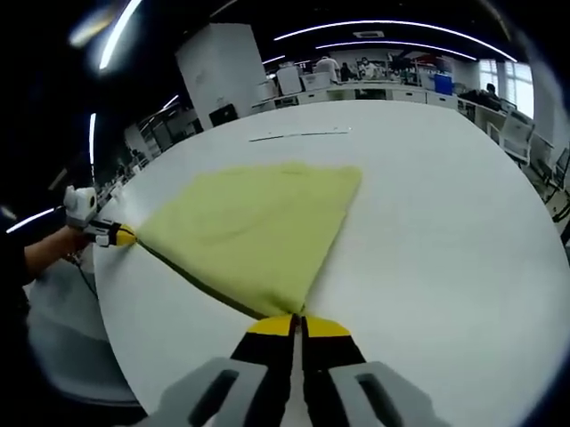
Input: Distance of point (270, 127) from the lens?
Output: 23.4 in, roughly.
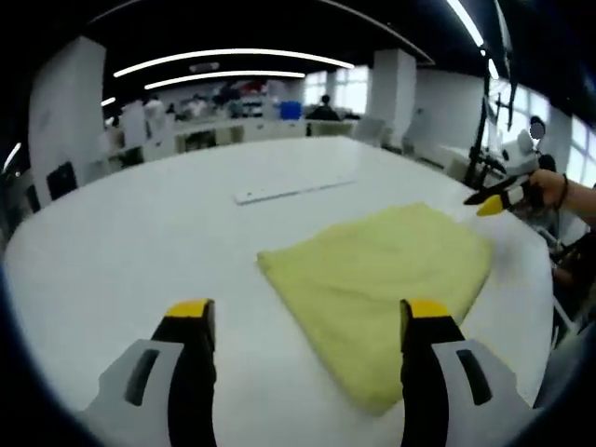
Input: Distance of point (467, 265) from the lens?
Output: 8.6 in, roughly.
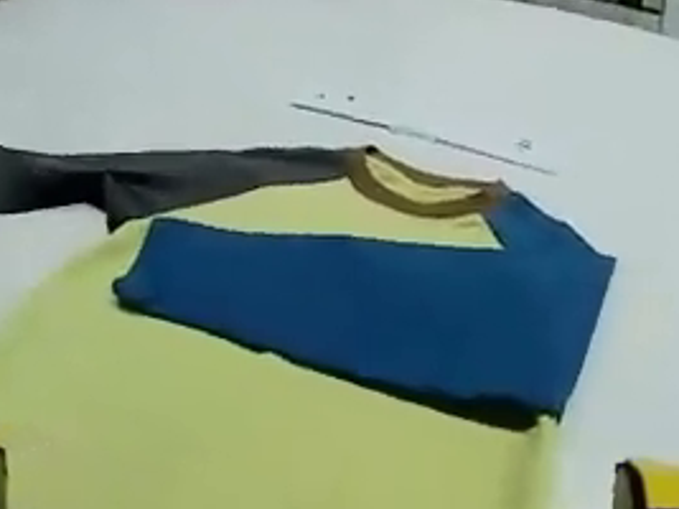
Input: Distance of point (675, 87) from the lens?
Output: 23.9 in, roughly.
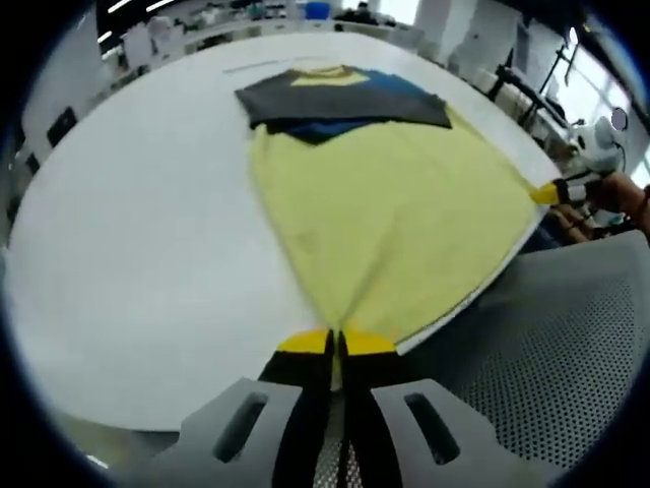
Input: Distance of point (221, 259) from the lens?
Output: 5.4 in, roughly.
